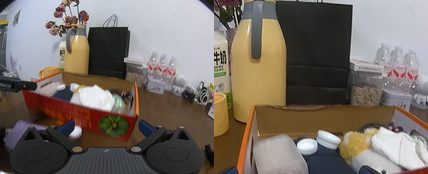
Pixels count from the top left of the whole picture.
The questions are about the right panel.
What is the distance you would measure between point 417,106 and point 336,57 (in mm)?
417

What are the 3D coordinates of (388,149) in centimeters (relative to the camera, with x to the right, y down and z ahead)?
(9.9, 8.5, 24.7)

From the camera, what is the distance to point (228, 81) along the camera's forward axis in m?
0.49

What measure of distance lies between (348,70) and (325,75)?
0.07 meters

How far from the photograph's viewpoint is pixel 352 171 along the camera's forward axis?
9.29 inches

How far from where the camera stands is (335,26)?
0.54 m

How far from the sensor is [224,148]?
0.31 m

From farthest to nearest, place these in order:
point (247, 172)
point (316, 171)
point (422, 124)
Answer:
point (422, 124) → point (316, 171) → point (247, 172)

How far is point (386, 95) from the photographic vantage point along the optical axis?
607 mm

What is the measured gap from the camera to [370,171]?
0.12 metres

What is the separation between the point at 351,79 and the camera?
589 millimetres

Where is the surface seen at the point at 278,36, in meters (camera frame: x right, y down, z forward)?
(-0.097, -0.119, 0.424)

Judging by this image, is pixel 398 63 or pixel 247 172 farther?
pixel 398 63

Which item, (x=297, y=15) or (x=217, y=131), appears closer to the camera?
(x=217, y=131)

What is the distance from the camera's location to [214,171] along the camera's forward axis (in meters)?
0.24

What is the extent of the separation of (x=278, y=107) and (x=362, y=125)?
19.4 cm

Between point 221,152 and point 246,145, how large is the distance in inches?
5.22

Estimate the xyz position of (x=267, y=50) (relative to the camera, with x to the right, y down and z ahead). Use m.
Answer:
(-0.116, -0.083, 0.399)

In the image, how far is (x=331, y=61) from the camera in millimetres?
564

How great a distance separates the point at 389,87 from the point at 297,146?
51.5cm

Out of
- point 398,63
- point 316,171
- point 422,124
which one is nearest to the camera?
point 316,171

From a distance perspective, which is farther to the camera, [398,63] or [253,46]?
[398,63]

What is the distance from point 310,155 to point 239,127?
0.23m
